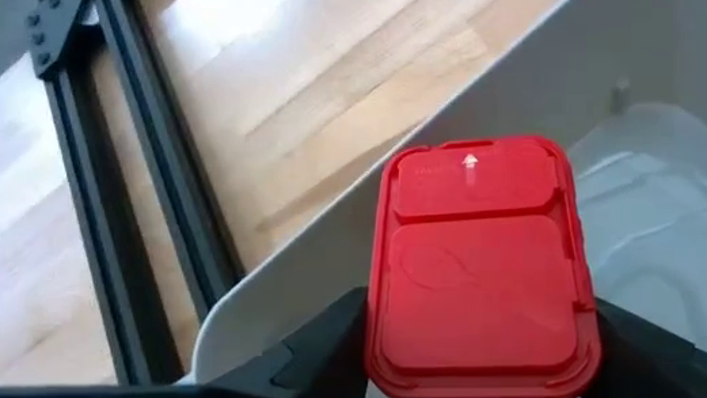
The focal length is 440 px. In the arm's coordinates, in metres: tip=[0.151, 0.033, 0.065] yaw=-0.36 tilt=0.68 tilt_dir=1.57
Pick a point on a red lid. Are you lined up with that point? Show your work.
Red lid: at (482, 333)
Where the gripper would land, going straight down: (458, 312)
Error right in the picture ~ 0.009 m
Error up in the picture ~ -0.006 m
Picture right, in the arm's axes = (cos(yaw), sin(yaw)) = (cos(-0.36), sin(-0.36)) = (0.936, -0.352)
Picture up, in the arm's axes = (-sin(yaw), cos(yaw)) = (0.352, 0.936)
Move = error right * picture right + error up * picture up = 0.009 * (0.936, -0.352) + (-0.006) * (0.352, 0.936) = (0.006, -0.009) m
Goal = tip + move = (0.151, 0.033) + (0.006, -0.009) = (0.157, 0.024) m
Distance to move = sqrt(0.006**2 + (-0.009)**2) = 0.011 m
Lined up (within 0.02 m)? 0.011 < 0.02, so yes
